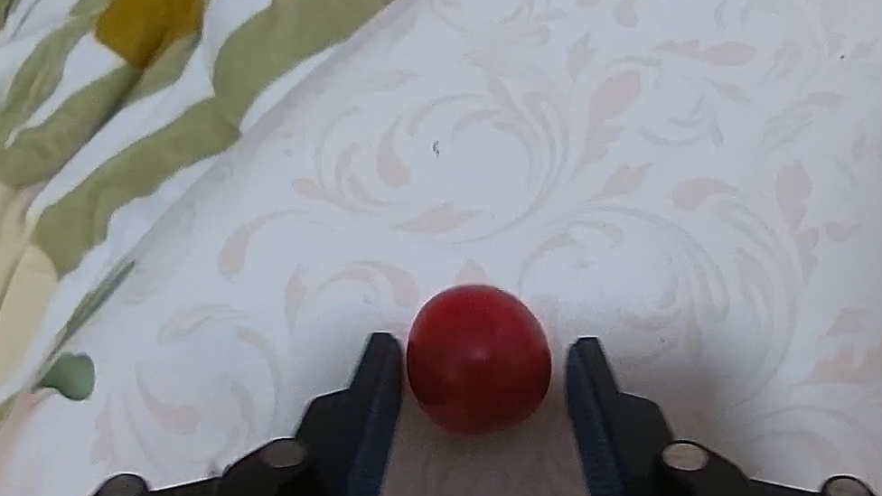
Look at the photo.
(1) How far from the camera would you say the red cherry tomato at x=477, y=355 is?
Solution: It's about 0.105m away.
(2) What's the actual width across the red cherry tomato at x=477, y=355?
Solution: That'd be about 0.030m.
